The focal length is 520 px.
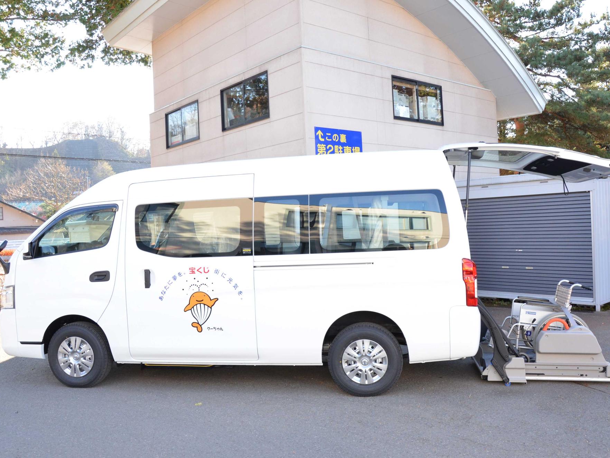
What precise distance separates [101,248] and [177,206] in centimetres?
98

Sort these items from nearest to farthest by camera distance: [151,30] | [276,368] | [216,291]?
[216,291] → [276,368] → [151,30]

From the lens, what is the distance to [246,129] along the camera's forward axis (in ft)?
38.0

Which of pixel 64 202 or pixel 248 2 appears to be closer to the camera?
pixel 248 2

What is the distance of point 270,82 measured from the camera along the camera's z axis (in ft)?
35.7

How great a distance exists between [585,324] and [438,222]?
1.99m

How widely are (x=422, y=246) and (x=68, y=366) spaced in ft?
13.6

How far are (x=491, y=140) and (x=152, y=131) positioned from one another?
9.52m

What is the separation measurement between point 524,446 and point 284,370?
305 centimetres

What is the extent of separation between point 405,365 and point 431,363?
345mm

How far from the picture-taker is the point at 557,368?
537 cm

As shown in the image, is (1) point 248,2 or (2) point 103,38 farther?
(2) point 103,38

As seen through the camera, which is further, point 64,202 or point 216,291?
point 64,202

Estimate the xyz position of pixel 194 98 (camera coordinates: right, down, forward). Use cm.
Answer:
(-282, -332, 1316)

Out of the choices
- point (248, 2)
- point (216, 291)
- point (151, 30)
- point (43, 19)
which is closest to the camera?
point (216, 291)

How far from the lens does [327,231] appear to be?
531 centimetres

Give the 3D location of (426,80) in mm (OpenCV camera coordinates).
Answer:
(3011, -3688, 12819)

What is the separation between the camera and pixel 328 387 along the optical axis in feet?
18.4

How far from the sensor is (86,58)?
18694mm

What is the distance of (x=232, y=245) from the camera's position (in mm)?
5440

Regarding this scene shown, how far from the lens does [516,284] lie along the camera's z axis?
9.93 metres

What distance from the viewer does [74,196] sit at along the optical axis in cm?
5037

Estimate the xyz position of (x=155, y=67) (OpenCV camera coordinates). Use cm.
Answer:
(-427, -463, 1476)
